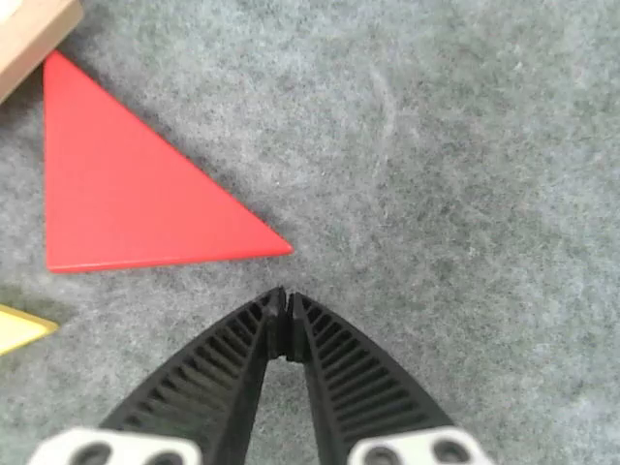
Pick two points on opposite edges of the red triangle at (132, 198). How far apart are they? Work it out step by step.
Actual size ≈ 4.5 cm
Opposite edges: (71, 273), (174, 148)
Size in the image = √((174 - 71)² + (273 - 148)²) = 162 px
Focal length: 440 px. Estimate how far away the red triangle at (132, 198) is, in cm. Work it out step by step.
Depth = focal length × actual size / size in the image = 440 × 4.5 / 162 = 12.2 cm
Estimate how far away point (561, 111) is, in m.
0.156
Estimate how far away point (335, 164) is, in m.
0.143
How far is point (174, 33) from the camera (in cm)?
14.2
